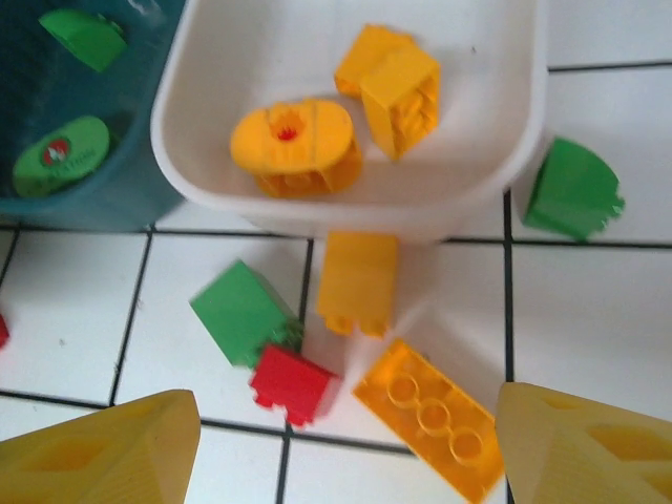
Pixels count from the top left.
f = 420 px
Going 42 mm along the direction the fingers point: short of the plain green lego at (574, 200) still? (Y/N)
Y.

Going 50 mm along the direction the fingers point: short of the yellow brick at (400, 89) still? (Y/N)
Y.

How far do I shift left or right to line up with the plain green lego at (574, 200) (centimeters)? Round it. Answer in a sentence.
The arm's lateral step to align the jaws with the plain green lego at (574, 200) is 10 cm right.

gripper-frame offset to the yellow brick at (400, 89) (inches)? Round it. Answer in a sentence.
The fingertips will meet the yellow brick at (400, 89) after a gripper-frame move of 1 in right, 2 in up and 5 in forward.

